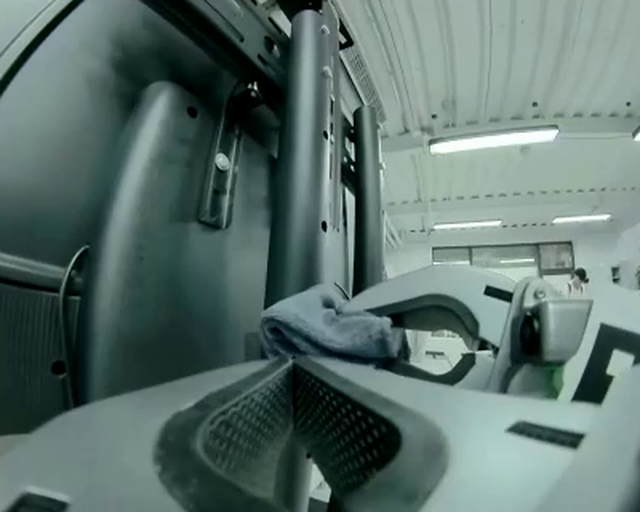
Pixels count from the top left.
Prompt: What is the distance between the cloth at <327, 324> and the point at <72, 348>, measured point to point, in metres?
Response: roughly 0.172 metres

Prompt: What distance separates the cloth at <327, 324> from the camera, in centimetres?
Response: roughly 13.8 centimetres

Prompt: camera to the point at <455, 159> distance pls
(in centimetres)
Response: roughly 276.1 centimetres

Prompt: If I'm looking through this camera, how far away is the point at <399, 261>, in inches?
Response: roughly 218.9 inches

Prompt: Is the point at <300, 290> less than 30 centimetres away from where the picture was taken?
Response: yep

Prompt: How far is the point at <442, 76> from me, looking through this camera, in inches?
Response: roughly 63.2 inches

